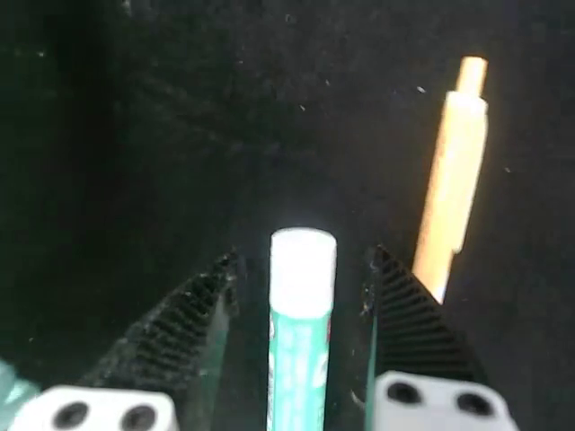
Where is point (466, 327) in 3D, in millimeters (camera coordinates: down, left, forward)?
(42, -64, 152)

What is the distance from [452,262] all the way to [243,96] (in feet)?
0.30

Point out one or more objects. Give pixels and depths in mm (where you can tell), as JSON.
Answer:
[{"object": "orange pen", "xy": [451, 171], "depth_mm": 133}, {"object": "white-capped green glue stick", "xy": [301, 324]}]

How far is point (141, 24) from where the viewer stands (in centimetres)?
12.3

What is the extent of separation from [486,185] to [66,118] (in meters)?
0.14

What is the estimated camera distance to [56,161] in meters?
0.14

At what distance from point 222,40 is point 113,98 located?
40 millimetres

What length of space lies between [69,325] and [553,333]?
18.1 centimetres

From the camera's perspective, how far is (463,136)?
5.13 inches

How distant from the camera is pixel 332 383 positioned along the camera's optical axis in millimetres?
163

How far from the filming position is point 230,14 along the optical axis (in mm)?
120

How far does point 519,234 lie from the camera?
141 mm

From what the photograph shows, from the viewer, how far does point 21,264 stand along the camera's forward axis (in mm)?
143

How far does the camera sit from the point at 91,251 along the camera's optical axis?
14.3 centimetres

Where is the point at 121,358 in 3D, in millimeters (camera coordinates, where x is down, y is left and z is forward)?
(31, 38, 89)
